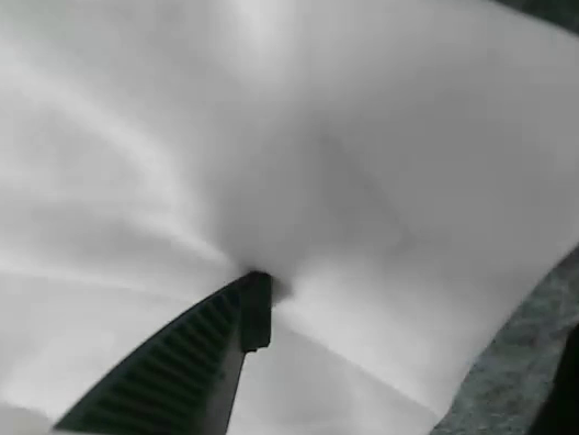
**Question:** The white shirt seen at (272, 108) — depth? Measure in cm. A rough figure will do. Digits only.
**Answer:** 10

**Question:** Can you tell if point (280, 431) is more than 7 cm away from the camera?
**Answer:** yes

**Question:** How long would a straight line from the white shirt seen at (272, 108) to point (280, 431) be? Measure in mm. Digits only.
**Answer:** 116

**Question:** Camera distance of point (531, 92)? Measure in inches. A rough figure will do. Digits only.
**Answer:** 4

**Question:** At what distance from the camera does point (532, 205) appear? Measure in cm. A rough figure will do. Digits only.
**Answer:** 11

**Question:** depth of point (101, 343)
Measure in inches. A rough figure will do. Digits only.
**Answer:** 6

